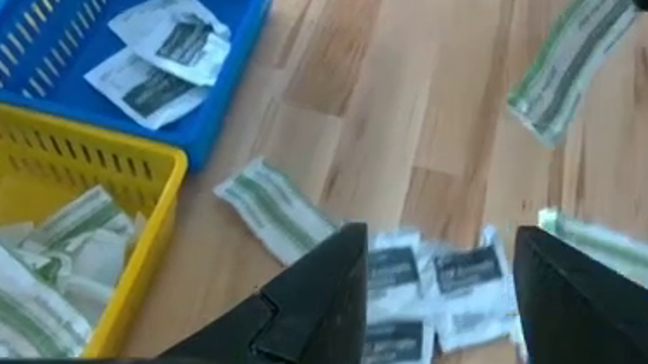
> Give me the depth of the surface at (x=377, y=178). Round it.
31 cm
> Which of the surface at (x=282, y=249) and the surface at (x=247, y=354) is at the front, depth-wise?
the surface at (x=247, y=354)
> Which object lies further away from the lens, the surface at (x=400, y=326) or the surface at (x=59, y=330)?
the surface at (x=400, y=326)
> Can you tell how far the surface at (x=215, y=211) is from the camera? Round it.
30 cm
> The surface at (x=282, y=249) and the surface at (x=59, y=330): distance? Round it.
10 cm
